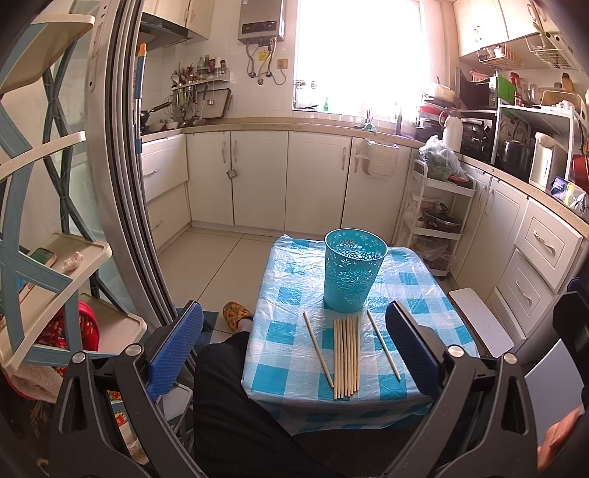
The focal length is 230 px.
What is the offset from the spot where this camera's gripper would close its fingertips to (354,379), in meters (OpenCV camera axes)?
(0.109, 0.212, 0.202)

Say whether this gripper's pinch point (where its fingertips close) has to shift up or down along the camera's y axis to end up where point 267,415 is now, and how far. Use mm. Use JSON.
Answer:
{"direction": "down", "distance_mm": 264}

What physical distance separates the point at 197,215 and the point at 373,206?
1.239m

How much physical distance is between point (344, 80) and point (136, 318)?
1.952 m

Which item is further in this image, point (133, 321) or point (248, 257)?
point (248, 257)

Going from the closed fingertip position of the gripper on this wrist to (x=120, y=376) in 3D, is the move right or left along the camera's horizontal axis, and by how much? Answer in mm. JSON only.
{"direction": "left", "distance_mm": 56}

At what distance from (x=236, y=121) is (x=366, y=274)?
1.671 meters

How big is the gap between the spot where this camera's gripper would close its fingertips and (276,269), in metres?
0.487

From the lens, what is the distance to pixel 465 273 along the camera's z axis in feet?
3.291

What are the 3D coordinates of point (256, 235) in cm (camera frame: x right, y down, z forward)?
(-26.4, -2.4, 160.9)

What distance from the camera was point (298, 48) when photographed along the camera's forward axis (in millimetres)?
1364

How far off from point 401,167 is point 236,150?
1.010 m

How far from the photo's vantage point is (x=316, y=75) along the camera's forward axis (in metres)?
1.478

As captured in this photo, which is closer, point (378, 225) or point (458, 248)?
point (458, 248)

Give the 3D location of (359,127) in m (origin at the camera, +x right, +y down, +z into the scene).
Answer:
(0.460, -0.777, 1.392)

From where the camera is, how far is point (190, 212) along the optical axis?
1590 mm

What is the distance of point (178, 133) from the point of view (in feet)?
4.040

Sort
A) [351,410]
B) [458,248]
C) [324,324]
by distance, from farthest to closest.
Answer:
[458,248]
[324,324]
[351,410]

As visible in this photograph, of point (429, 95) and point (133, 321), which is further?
point (429, 95)

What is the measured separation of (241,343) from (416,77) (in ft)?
7.013

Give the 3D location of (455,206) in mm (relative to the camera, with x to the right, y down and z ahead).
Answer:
(1021, -206, 1143)

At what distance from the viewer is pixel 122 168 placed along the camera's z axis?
29.6cm

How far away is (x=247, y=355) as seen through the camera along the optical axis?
375mm

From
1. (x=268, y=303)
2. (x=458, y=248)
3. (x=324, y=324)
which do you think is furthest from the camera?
(x=458, y=248)

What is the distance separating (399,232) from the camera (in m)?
1.298

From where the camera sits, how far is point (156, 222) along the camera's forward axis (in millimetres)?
1214

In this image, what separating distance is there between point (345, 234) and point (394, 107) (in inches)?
63.30
